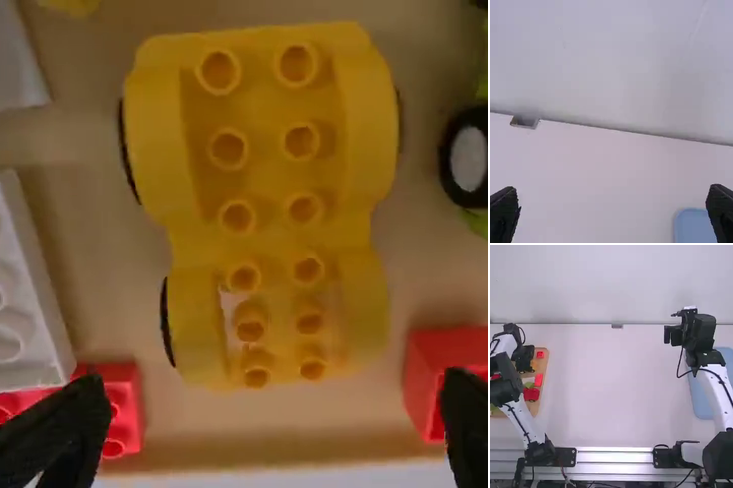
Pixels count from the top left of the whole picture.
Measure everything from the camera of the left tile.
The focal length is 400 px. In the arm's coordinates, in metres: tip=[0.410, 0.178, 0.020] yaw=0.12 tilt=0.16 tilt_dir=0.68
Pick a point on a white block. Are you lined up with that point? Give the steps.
White block: pixel (1, 285)
Spot straight below the gripper: (269, 355)
Gap right in the picture ≈ -0.068 m
Gap up in the picture ≈ 0.020 m
Picture right, in the arm's axes = (cos(yaw), sin(yaw)) = (cos(0.12), sin(0.12)) = (0.993, 0.120)
Picture up, in the arm's axes = (-sin(yaw), cos(yaw)) = (-0.120, 0.993)
Move = gap right × picture right + gap up × picture up = -0.068 × (0.993, 0.120) + 0.020 × (-0.120, 0.993) = (-0.070, 0.012) m
Goal = tip + move = (0.410, 0.178) + (-0.070, 0.012) = (0.340, 0.190) m
Length of the move = √((-0.070)² + 0.012²) = 0.071 m
Lined up (within 0.02 m)? 0.071 ≥ 0.02, so no
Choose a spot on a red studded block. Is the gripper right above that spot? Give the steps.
Red studded block: pixel (126, 397)
Spot straight below the gripper: (269, 355)
Gap right in the picture ≈ -0.044 m
Gap up in the picture ≈ -0.025 m
Picture right, in the arm's axes = (cos(yaw), sin(yaw)) = (cos(0.12), sin(0.12)) = (0.993, 0.120)
Picture up, in the arm's axes = (-sin(yaw), cos(yaw)) = (-0.120, 0.993)
Move = gap right × picture right + gap up × picture up = -0.044 × (0.993, 0.120) + (-0.025) × (-0.120, 0.993) = (-0.041, -0.030) m
Goal = tip + move = (0.410, 0.178) + (-0.041, -0.030) = (0.369, 0.148) m
Length of the move = √((-0.041)² + (-0.030)²) = 0.051 m
Lined up (within 0.02 m)? 0.051 ≥ 0.02, so no
